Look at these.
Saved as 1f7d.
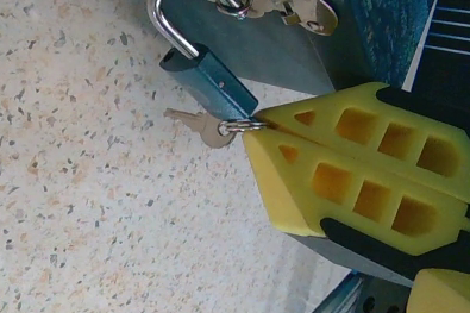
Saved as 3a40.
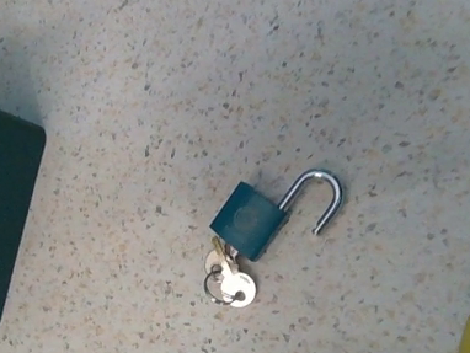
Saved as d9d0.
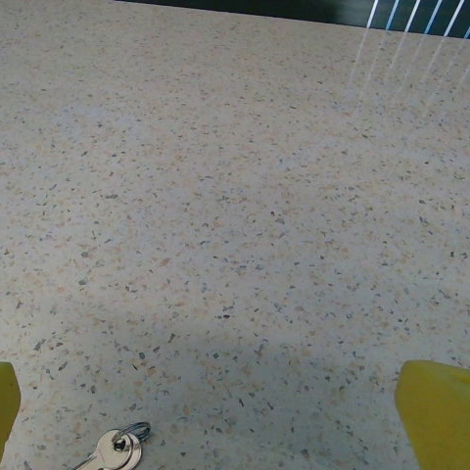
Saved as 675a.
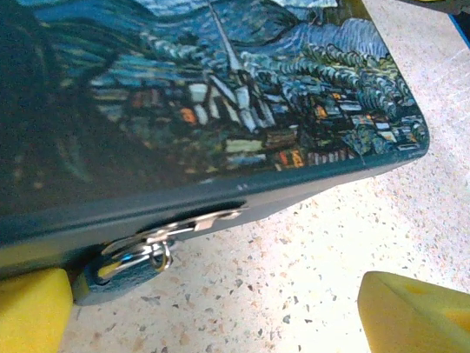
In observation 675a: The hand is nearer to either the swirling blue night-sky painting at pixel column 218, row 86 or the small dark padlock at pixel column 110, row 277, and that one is the small dark padlock.
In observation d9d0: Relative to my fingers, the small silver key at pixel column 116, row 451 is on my left.
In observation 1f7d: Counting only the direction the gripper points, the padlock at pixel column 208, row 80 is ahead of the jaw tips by 5.6 cm.
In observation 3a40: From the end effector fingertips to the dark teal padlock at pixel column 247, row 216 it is 10.5 cm.
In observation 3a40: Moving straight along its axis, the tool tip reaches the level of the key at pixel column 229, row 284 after 9.1 cm.
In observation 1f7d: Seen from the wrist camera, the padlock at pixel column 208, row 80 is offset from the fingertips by 0.8 cm right.
